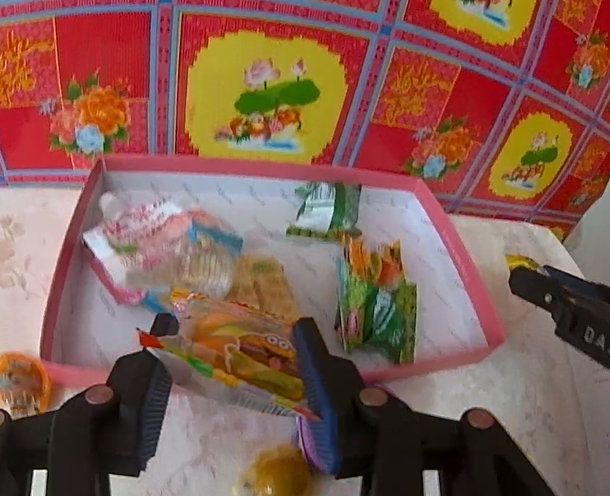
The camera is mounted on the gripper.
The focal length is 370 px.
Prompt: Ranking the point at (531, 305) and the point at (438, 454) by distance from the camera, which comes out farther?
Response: Between the point at (531, 305) and the point at (438, 454), the more distant from the lens is the point at (531, 305).

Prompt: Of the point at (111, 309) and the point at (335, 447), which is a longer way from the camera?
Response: For the point at (111, 309) versus the point at (335, 447), the deeper object is the point at (111, 309).

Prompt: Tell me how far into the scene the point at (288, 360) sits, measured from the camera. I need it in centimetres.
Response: From where the picture was taken, the point at (288, 360) is about 11.3 centimetres away.

